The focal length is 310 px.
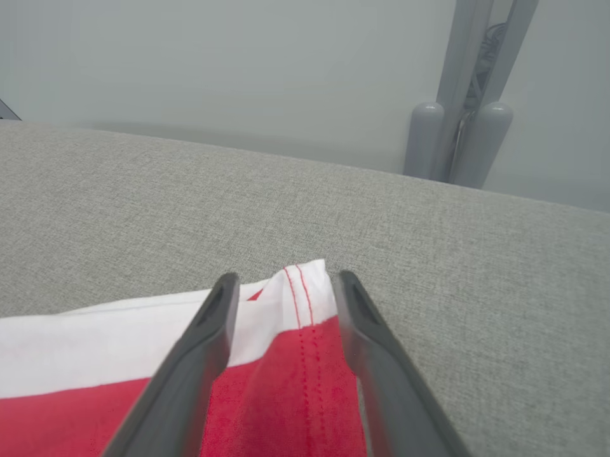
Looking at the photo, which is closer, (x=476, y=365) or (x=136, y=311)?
(x=476, y=365)

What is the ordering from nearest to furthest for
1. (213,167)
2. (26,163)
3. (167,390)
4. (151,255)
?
1. (167,390)
2. (151,255)
3. (213,167)
4. (26,163)

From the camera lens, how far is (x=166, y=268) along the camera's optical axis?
0.536 ft

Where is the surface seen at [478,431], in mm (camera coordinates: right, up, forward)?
(61, -72, 107)

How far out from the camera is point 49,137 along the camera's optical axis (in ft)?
0.921

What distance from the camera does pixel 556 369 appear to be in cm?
11.8

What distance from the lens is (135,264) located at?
0.167 m

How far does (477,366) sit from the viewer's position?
0.121 meters

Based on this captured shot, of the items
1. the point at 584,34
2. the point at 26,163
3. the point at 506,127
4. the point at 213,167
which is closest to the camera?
the point at 213,167

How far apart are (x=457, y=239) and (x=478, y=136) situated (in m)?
0.276

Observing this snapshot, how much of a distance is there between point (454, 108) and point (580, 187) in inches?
8.26

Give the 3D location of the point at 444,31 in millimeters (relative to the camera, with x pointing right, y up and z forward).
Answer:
(135, 192, 325)

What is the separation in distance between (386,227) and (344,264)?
34 millimetres

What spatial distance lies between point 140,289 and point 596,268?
220 millimetres

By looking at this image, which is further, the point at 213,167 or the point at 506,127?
the point at 506,127

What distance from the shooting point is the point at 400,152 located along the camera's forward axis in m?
0.462

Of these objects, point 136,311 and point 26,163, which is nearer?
point 136,311

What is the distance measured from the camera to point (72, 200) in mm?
210

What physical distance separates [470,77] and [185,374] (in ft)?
1.245

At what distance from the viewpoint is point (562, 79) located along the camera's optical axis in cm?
31.6

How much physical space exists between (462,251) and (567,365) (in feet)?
0.200

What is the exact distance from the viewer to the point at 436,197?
0.186 m

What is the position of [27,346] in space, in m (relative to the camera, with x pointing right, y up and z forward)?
(-0.132, -0.056, 0.133)
